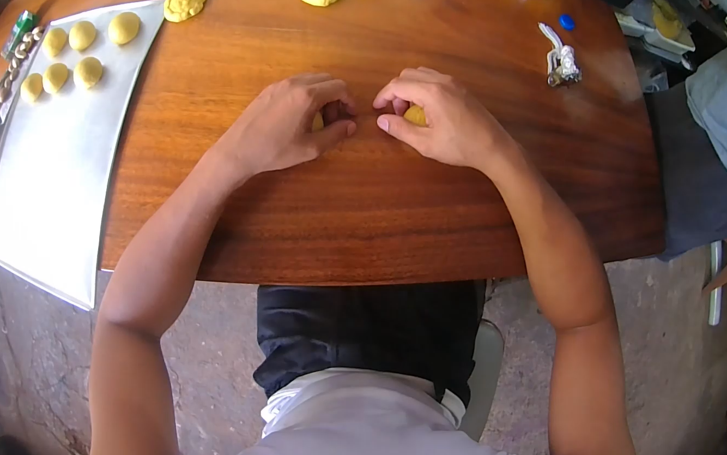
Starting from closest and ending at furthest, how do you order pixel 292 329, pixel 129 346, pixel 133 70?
pixel 129 346 → pixel 133 70 → pixel 292 329

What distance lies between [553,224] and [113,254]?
48.9cm

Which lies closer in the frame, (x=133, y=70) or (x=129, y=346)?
(x=129, y=346)

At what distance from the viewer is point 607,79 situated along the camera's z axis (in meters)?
0.39

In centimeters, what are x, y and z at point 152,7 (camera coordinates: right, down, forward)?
(-30.9, -31.7, 34.0)

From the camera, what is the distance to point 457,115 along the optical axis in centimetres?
28.7

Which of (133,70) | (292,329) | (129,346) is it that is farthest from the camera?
(292,329)

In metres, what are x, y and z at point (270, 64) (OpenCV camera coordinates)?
(-0.108, -0.190, 0.350)

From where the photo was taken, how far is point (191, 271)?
0.30 m

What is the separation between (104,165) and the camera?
0.32 metres

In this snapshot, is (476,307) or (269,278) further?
(476,307)

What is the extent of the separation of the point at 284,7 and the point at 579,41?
449 millimetres

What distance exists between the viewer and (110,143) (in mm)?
321

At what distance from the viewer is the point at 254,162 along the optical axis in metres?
0.28

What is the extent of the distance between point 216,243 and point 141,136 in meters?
0.17

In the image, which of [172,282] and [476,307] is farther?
[476,307]

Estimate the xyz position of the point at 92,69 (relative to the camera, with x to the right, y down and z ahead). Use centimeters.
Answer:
(-36.8, -20.7, 30.5)

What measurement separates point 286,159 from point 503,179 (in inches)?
8.07

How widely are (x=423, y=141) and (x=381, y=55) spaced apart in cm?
13.5

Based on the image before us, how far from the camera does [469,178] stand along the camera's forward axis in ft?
1.19

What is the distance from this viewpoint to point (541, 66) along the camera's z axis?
37.7cm

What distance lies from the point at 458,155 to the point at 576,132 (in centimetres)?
21.7

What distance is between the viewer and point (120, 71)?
32.6cm
